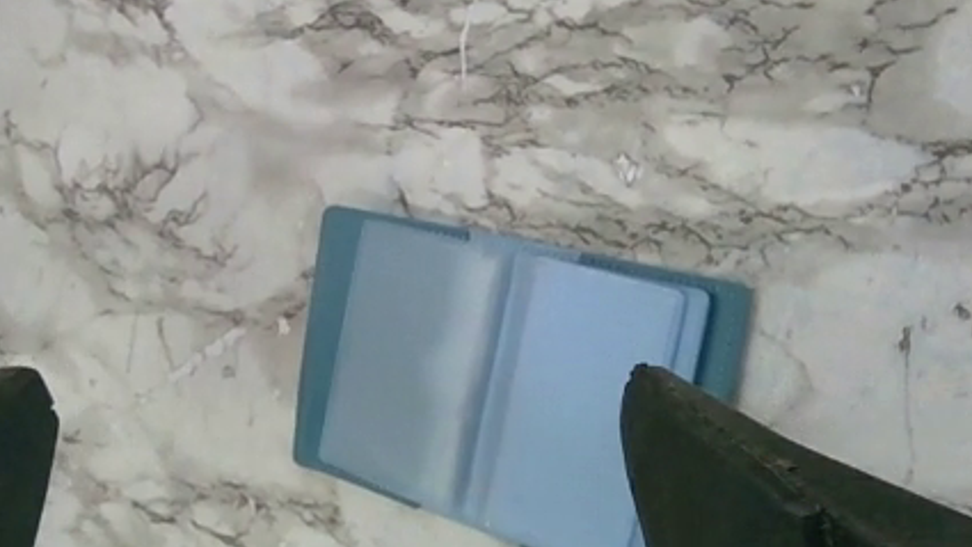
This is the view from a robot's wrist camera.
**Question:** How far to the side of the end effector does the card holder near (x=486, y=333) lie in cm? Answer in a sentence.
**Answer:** Measured left/right from the fingertips, the card holder near (x=486, y=333) sits 4.8cm to the right.

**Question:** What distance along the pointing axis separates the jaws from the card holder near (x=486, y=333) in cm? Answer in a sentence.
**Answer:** In the gripper's forward direction, the gap from the tips to the card holder near (x=486, y=333) measures 12.8cm.

